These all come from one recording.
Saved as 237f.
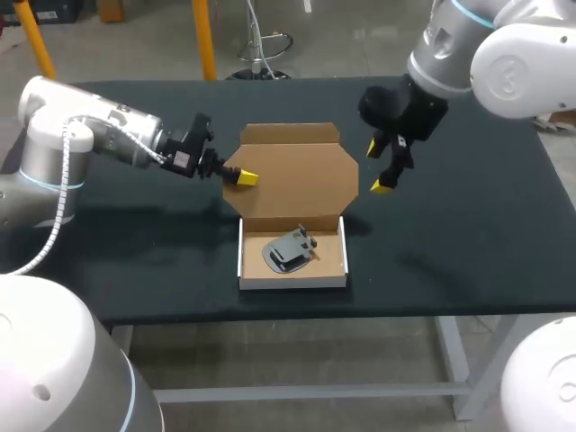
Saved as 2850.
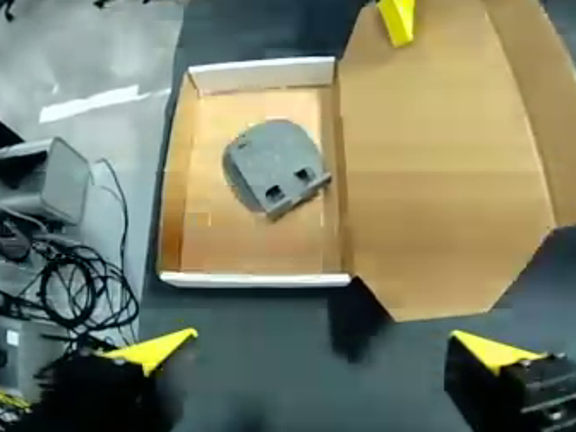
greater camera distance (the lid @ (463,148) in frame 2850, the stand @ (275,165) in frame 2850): the stand
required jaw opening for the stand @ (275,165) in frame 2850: 3.1 inches
